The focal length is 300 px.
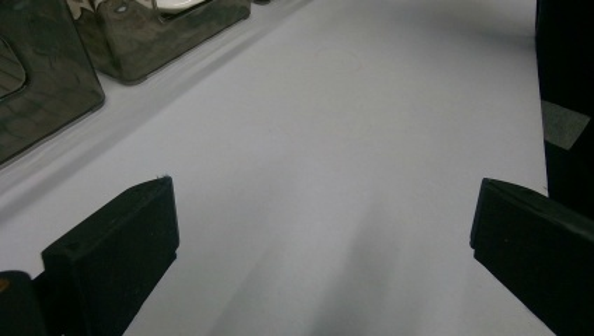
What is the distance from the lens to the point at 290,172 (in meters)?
0.172

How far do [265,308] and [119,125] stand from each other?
137 mm

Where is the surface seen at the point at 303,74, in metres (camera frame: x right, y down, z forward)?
(0.006, -0.072, 0.236)

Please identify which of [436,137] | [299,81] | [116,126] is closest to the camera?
[116,126]

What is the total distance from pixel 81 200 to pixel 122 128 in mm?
52

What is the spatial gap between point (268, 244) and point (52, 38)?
145 mm

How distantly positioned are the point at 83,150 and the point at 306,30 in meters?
0.211

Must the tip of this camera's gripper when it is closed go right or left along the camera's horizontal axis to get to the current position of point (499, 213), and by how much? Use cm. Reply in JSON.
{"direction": "right", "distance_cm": 4.0}

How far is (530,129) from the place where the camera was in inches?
8.92

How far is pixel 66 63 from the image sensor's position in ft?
0.517

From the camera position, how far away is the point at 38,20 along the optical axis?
5.47 inches

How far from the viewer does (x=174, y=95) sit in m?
0.204

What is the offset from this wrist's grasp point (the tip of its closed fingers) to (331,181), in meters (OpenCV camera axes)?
(0.009, 0.001, 0.059)

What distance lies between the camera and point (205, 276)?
5.10 inches

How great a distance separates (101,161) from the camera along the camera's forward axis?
6.39 inches

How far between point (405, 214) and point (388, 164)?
0.116ft

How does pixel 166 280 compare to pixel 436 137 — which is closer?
pixel 166 280

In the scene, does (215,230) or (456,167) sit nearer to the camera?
(215,230)

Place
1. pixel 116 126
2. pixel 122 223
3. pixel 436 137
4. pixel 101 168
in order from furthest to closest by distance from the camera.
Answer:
pixel 436 137
pixel 116 126
pixel 101 168
pixel 122 223

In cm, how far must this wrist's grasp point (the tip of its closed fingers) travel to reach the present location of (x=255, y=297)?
5.7

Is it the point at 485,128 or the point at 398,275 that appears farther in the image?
the point at 485,128

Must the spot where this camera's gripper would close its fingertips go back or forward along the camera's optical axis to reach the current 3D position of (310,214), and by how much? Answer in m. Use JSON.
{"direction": "forward", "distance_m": 0.043}

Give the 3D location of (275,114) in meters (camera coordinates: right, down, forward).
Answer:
(-0.014, -0.036, 0.202)

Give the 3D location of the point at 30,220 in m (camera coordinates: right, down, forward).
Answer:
(-0.121, 0.024, 0.137)

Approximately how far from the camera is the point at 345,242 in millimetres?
148

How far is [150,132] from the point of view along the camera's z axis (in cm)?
18.0

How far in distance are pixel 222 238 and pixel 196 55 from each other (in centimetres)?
16.1
